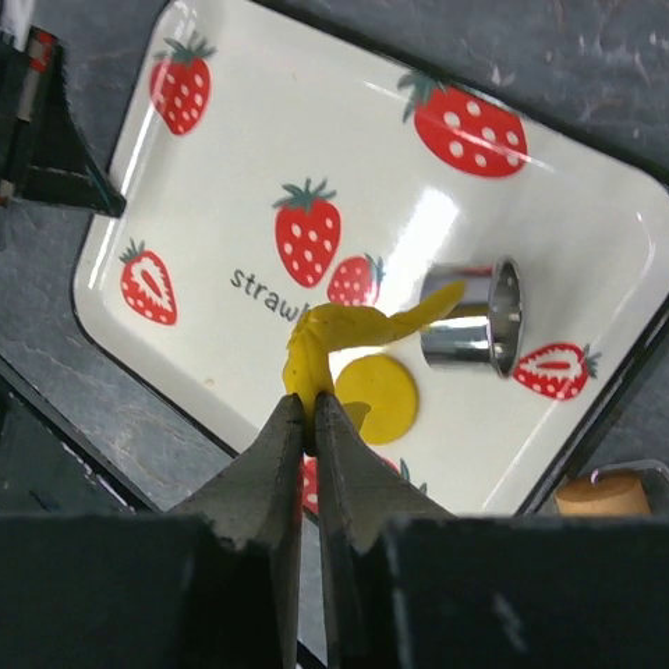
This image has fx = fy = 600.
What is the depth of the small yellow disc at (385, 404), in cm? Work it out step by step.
True size ≈ 5.1 cm
Edge pixels: (358, 360), (403, 434)
Size in the image = √((403 - 358)² + (434 - 360)²) = 87 px
Distance from the camera = focal length × true size / size in the image = 600 × 5.1 / 87 = 35.2 cm
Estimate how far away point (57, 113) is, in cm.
36.6
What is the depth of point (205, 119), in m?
0.398
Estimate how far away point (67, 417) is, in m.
0.501
